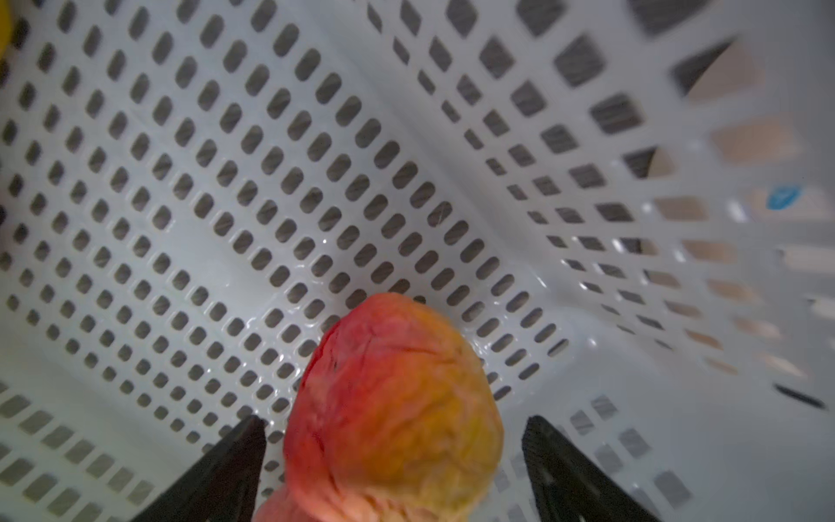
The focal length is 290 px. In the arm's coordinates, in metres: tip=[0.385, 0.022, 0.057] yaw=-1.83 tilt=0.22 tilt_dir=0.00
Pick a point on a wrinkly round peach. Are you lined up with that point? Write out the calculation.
Wrinkly round peach: at (388, 375)
Going straight down, the gripper lands at: (404, 430)
Gap right in the image ~ -0.003 m
Gap up in the image ~ 0.027 m
Image right, in the arm's axes = (cos(yaw), sin(yaw)) = (cos(-1.83), sin(-1.83)) = (-0.256, -0.967)
Image up, in the arm's axes = (-sin(yaw), cos(yaw)) = (0.967, -0.256)
Move = gap right * image right + gap up * image up = -0.003 * (-0.256, -0.967) + 0.027 * (0.967, -0.256) = (0.027, -0.004) m
Goal = tip + move = (0.385, 0.022) + (0.027, -0.004) = (0.412, 0.018) m
Distance to move = sqrt(0.027**2 + (-0.004)**2) = 0.027 m
Lined up (within 0.02 m)? 0.027 >= 0.02, so no
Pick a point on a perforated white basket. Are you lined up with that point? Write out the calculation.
Perforated white basket: at (226, 180)
Going straight down, the gripper lands at: (404, 430)
Gap right in the image ~ -0.068 m
Gap up in the image ~ 0.074 m
Image right, in the arm's axes = (cos(yaw), sin(yaw)) = (cos(-1.83), sin(-1.83)) = (-0.256, -0.967)
Image up, in the arm's axes = (-sin(yaw), cos(yaw)) = (0.967, -0.256)
Move = gap right * image right + gap up * image up = -0.068 * (-0.256, -0.967) + 0.074 * (0.967, -0.256) = (0.089, 0.047) m
Goal = tip + move = (0.385, 0.022) + (0.089, 0.047) = (0.474, 0.069) m
Distance to move = sqrt(0.089**2 + 0.047**2) = 0.101 m
Lined up (within 0.02 m)? 0.101 >= 0.02, so no
